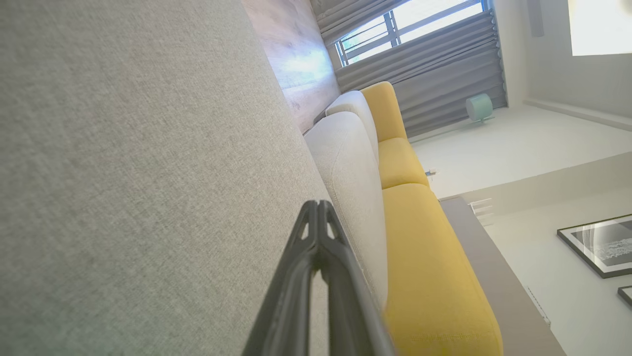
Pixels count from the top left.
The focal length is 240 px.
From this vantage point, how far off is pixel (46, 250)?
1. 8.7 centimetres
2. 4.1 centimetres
1
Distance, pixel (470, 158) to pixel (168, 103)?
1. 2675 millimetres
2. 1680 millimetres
1
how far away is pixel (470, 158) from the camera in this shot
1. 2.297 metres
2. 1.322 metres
1
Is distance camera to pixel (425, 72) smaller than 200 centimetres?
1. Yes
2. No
2
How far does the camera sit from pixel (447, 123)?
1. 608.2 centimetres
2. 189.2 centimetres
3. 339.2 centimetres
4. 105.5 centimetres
3
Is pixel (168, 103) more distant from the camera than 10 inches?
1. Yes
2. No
2
